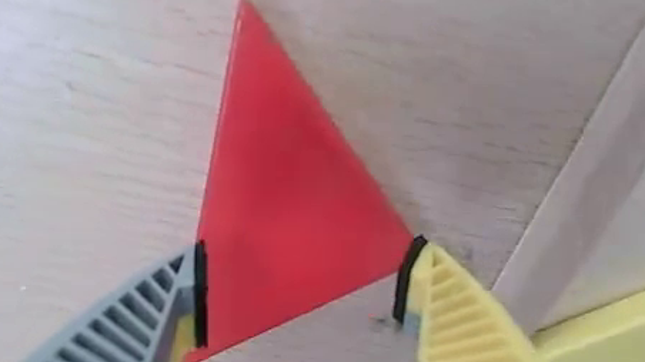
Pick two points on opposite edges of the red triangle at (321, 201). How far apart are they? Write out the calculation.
Real size ≈ 4.4 cm
Edges: (205, 182), (399, 215)
Size in pixels = √((399 − 205)² + (215 − 182)²) = 197 px
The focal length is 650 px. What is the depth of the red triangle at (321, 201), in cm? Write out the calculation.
Distance = focal length × real size / size in pixels = 650 × 4.4 / 197 = 14.5 cm
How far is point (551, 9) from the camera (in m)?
0.117
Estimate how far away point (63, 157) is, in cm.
13.9
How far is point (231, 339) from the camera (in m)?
0.170
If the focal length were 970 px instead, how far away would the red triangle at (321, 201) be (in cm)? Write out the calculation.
Distance = focal length × real size / size in pixels = 970 × 4.4 / 197 = 21.7 cm
